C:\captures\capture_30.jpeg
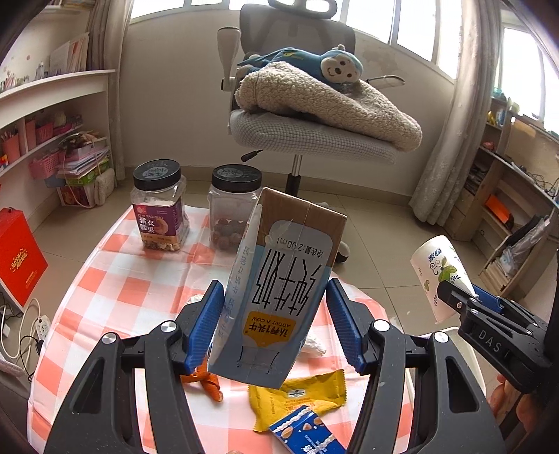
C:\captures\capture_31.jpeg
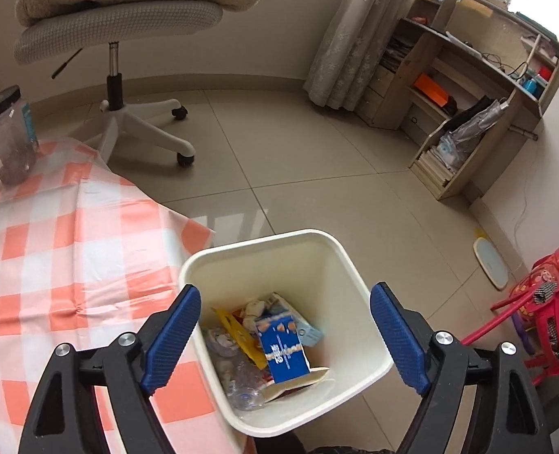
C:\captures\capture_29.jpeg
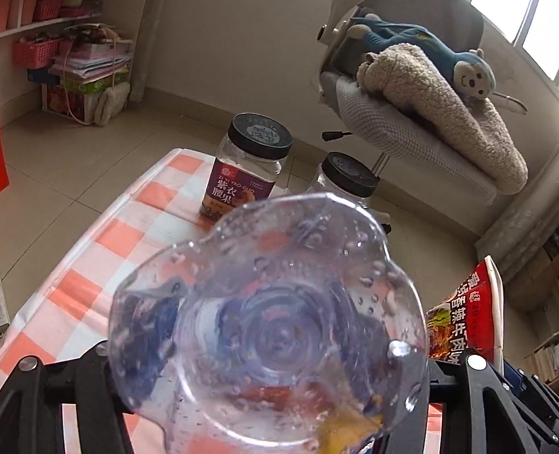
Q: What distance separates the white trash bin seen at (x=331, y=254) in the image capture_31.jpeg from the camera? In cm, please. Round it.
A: Roughly 36cm.
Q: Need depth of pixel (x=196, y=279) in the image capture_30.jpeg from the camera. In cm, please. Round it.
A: Around 36cm.
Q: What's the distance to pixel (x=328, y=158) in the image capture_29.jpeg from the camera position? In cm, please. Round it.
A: That's 42cm.
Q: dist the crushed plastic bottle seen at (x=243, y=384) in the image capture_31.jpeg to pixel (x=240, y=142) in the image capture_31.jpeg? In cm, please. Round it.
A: roughly 81cm
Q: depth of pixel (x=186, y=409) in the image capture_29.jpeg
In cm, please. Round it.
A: Roughly 6cm from the viewpoint.
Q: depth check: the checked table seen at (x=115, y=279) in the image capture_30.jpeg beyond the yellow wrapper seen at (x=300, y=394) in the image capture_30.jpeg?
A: Yes.
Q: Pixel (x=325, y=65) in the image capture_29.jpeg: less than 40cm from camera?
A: No.
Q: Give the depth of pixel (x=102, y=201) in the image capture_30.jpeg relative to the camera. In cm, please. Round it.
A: Estimated at 91cm.
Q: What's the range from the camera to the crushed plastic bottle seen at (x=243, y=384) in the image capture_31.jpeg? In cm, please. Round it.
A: About 33cm.
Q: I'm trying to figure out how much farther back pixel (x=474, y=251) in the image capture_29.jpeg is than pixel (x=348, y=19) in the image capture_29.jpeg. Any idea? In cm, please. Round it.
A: Just about 85cm.
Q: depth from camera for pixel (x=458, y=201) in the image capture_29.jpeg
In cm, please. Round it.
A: Depth: 134cm.
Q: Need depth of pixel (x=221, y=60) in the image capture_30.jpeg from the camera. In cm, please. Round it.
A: 52cm.
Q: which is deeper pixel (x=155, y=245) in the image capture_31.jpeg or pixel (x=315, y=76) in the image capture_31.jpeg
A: Probably pixel (x=315, y=76) in the image capture_31.jpeg.
